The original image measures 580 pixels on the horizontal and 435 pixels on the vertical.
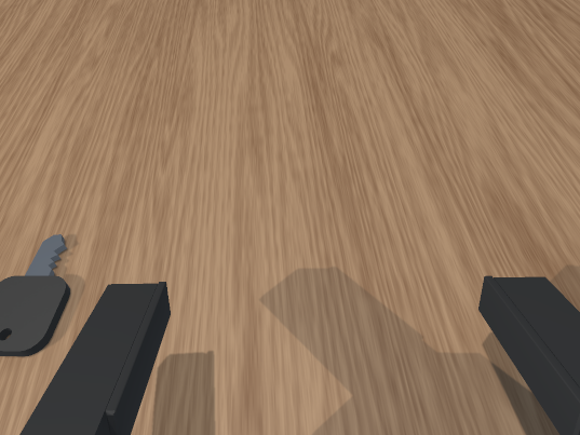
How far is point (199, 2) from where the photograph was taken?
292 millimetres

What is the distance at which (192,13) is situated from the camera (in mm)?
282

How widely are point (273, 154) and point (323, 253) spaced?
0.053 m

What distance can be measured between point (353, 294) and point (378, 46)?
0.146 metres

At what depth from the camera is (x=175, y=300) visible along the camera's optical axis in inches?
5.63

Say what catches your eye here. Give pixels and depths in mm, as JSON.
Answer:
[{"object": "key", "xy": [23, 308], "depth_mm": 142}]

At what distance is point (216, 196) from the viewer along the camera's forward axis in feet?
0.563

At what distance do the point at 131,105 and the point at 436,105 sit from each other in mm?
142

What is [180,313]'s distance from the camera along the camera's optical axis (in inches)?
5.51

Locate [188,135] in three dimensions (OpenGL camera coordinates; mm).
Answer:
(-45, 36, -199)

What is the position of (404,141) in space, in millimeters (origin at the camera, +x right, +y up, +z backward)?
(45, 30, -182)

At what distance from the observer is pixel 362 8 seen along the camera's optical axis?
263mm

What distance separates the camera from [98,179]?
185 millimetres

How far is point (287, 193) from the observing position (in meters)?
0.169

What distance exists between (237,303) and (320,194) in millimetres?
52
